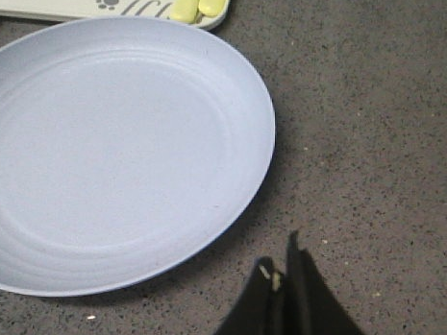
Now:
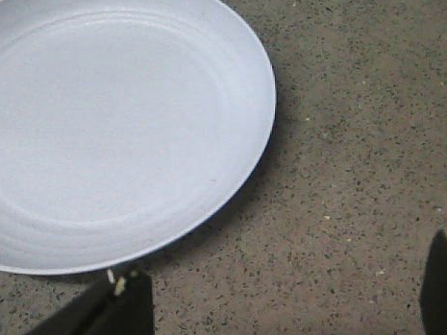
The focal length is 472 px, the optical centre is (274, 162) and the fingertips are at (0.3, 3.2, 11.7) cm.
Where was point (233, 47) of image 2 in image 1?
[234, 82]
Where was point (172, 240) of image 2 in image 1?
[176, 264]
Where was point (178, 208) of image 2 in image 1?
[182, 233]
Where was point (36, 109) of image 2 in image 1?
[49, 141]
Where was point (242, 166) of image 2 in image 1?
[244, 193]
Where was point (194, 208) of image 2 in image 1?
[198, 233]
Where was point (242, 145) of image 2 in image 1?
[243, 173]
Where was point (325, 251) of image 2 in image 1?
[323, 274]
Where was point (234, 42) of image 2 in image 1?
[235, 78]
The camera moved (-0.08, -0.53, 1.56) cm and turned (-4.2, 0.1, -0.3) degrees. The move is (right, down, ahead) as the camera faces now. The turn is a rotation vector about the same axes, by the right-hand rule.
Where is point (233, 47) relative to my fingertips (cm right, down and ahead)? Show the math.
In image 1: (234, 82)
Lens distortion: small
Without the rotation = (234, 82) rotated by (4.2, -0.1, 0.3) degrees = (233, 46)
Parallax in y = 46 - 47 = -1 px, too small to triangulate
Estimated depth ≈ 32.9 cm
Right of the camera = (x - centre x) × depth / focal length = (233 - 274) × 32.9 / 472 = -2.9 cm
Down from the camera = (y - centre y) × depth / focal length = (47 - 162) × 32.9 / 472 = -8.0 cm
Offset = (right, down, depth) - fingertips = (-2.9, -8.0, 32.9) - (0.3, 3.2, 11.7) = (-3.2, -11.2, 21.2) cm
Between the fingers? no
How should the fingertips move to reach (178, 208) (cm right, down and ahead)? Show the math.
In image 1: (182, 233)
Lens distortion: small
Without the rotation = (182, 233) rotated by (4.2, -0.1, 0.3) degrees = (182, 197)
Parallax in y = 197 - 208 = -11 px
Pixels from centre = 197 - 162 = 35 px
Depth = (focal length × move down - pixels from centre × move ahead) / parallax = (472 × (-0.53) - 35 × 1.56) / (-11) = (-250.16 - 54.6) / (-11) = -304.76 / (-11) = 27.7 cm
Right of the camera = (x - centre x) × depth / focal length = (178 - 274) × 27.7 / 472 = -5.6 cm
Down from the camera = (y - centre y) × depth / focal length = (208 - 162) × 27.7 / 472 = 2.7 cm
Offset = (right, down, depth) - fingertips = (-5.6, 2.7, 27.7) - (0.3, 3.2, 11.7) = (-5.9, -0.5, 16.0) cm
Between the fingers? no
